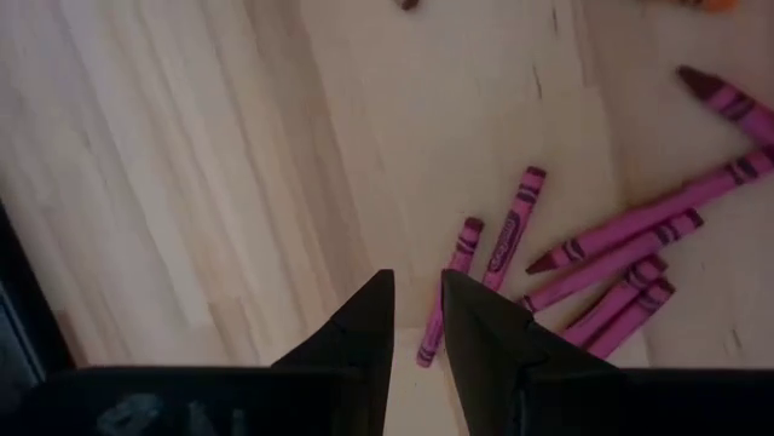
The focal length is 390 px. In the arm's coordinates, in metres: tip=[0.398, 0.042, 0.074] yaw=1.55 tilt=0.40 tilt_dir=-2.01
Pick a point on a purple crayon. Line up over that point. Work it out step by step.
Purple crayon: pixel (468, 236)
Spot straight below the gripper: (469, 237)
Error right in the picture ≈ 0.000 m
Error up in the picture ≈ 0.001 m
Picture right, in the arm's axes = (cos(yaw), sin(yaw)) = (cos(1.55), sin(1.55)) = (0.021, 1.000)
Picture up, in the arm's axes = (-sin(yaw), cos(yaw)) = (-1.000, 0.021)
Move = error right · picture right + error up · picture up = 0.000 · (0.021, 1.000) + 0.001 · (-1.000, 0.021) = (-0.001, 0.000) m
Target = tip + move = (0.398, 0.042) + (-0.001, 0.000) = (0.397, 0.042) m
Length of the move = √((-0.001)² + 0.000²) = 0.001 m
Lined up already (within 0.02 m)? 0.001 < 0.02, so yes
